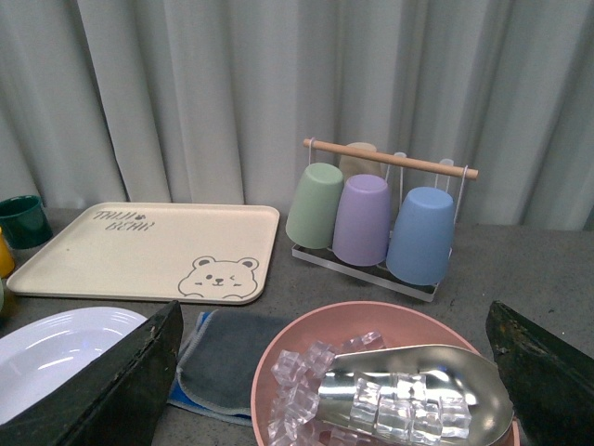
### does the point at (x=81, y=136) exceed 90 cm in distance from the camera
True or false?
False.

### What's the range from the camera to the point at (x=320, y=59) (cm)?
58.0 cm.

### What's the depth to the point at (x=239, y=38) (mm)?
587 mm.

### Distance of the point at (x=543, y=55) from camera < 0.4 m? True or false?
False.

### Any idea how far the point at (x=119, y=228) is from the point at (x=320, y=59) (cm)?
46.6 cm.

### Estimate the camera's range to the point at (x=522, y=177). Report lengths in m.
0.660 m.

